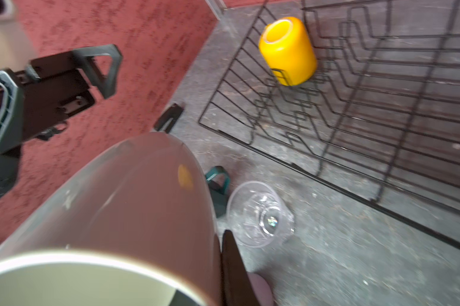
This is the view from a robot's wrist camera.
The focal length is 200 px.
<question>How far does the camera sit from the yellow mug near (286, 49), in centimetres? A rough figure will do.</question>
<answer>About 34 centimetres</answer>
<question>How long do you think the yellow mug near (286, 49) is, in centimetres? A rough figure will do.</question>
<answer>About 12 centimetres</answer>
